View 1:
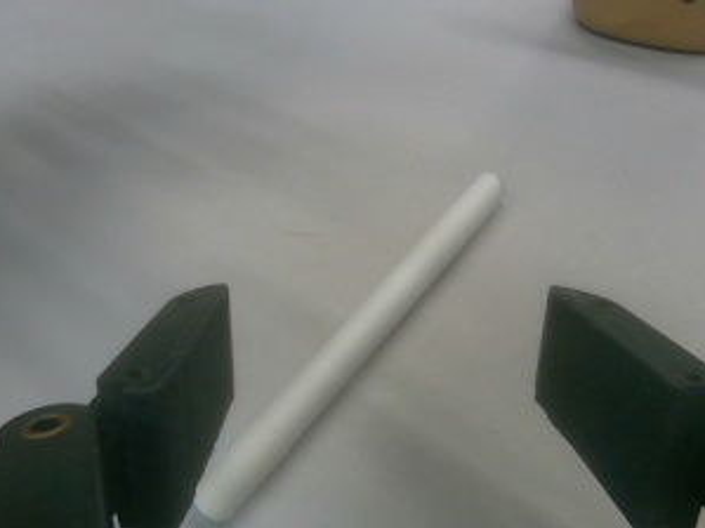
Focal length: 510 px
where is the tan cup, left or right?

right

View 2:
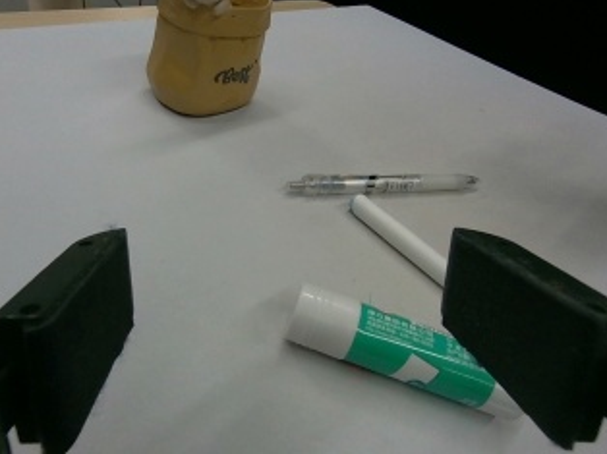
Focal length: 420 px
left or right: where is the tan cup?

left

